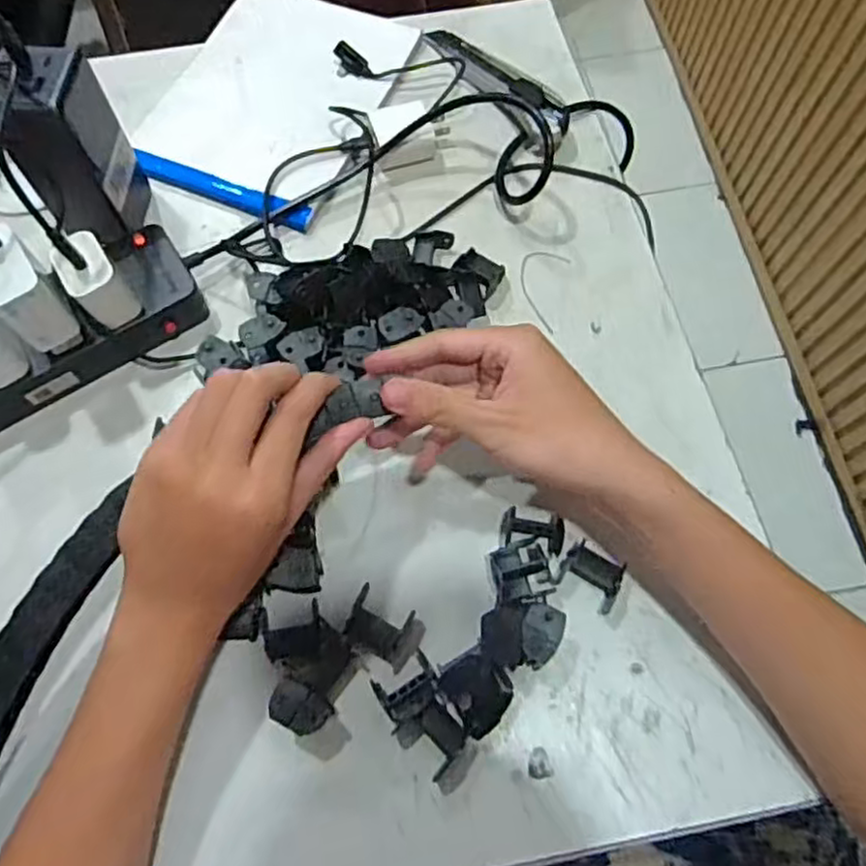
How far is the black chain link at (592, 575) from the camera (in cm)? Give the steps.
Edges: (560, 560), (618, 596)
Actual size ≈ 3.8 cm
Apparent size = √((618 - 560)² + (596 - 560)²) = 68 px
Focal length ≈ 710 px
Distance = focal length · actual size / apparent size = 710 · 3.8 / 68 = 39.7 cm
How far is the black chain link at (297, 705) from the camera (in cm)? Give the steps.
Edges: (272, 692), (327, 723)
Actual size ≈ 3.2 cm
Apparent size = √((327 - 272)² + (723 - 692)²) = 63 px
Distance = focal length · actual size / apparent size = 710 · 3.2 / 63 = 36.1 cm
